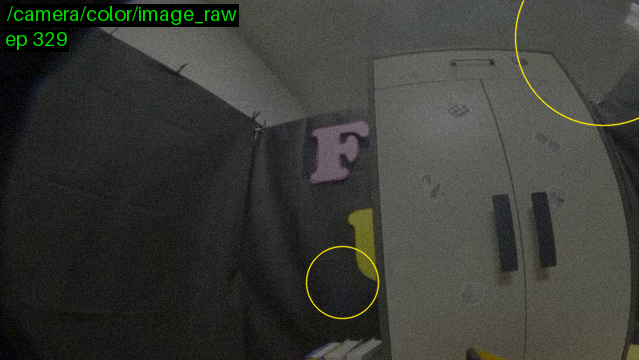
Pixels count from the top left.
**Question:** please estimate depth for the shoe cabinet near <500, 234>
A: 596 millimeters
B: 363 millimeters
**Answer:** B

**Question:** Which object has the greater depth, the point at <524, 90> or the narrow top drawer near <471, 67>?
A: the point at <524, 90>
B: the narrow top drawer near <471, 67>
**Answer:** B

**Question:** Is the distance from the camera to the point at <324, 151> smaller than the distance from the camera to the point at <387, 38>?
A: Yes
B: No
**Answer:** A

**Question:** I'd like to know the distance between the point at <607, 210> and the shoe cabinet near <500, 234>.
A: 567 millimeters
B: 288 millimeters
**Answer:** B

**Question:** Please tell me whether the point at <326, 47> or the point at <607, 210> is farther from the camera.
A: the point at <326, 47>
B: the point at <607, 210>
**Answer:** A

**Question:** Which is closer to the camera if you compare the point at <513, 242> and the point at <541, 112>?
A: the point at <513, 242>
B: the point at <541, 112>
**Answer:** A

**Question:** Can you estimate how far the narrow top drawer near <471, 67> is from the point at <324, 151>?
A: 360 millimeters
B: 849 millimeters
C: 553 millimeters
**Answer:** B

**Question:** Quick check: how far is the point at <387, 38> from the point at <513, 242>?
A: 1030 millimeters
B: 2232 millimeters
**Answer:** B

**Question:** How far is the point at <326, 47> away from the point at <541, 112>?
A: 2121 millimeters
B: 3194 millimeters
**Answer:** A

